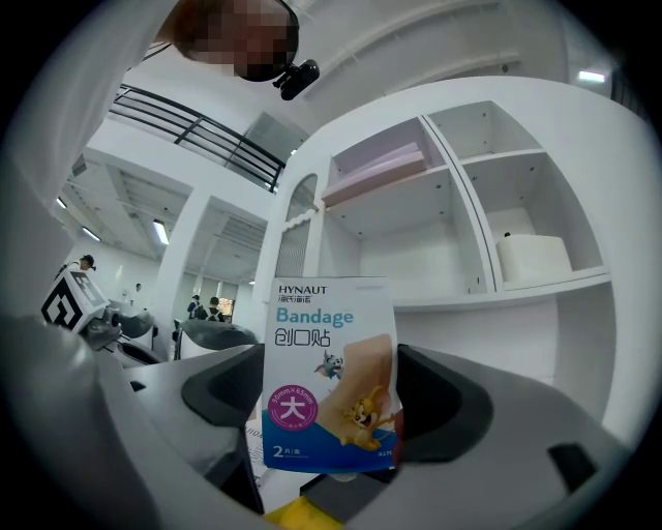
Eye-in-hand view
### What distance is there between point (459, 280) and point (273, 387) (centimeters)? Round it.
55 cm.

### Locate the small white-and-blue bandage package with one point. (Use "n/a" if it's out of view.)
(331, 379)

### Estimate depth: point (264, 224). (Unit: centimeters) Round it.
195 cm.

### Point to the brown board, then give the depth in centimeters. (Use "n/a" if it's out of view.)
n/a

